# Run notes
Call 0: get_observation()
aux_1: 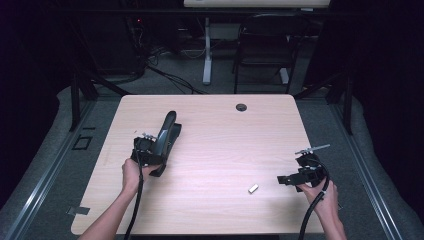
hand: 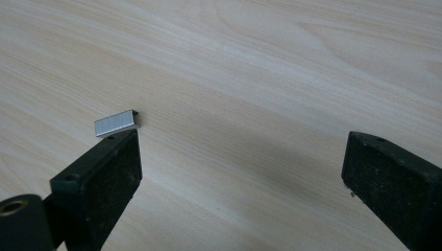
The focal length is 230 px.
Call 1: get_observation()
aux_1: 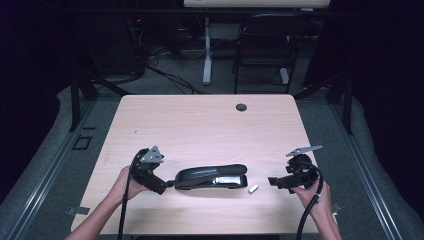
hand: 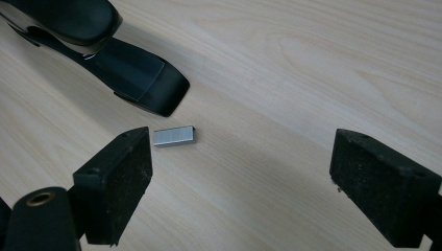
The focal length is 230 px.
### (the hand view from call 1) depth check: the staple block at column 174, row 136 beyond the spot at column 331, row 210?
Yes.

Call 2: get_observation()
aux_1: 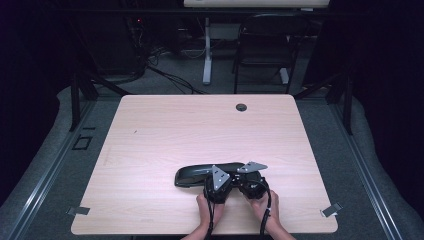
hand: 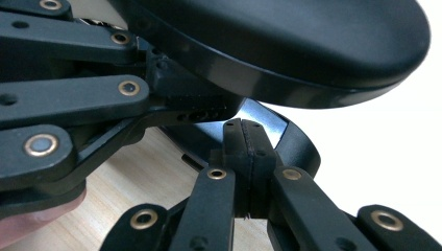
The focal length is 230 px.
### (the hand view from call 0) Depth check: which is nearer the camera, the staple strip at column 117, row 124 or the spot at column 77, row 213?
The spot at column 77, row 213.

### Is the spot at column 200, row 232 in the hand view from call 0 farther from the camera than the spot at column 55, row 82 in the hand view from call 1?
No.

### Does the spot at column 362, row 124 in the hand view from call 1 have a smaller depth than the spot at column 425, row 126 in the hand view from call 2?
No.

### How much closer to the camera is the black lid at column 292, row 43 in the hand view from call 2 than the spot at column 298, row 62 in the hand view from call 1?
15.6 centimetres.

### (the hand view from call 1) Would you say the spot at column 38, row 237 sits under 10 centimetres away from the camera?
Yes.

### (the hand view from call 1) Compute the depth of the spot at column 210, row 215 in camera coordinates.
Roughly 17.1 centimetres.

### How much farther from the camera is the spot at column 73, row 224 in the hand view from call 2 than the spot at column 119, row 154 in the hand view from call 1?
4.2 centimetres.

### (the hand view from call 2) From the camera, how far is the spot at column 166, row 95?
Roughly 6.1 centimetres.

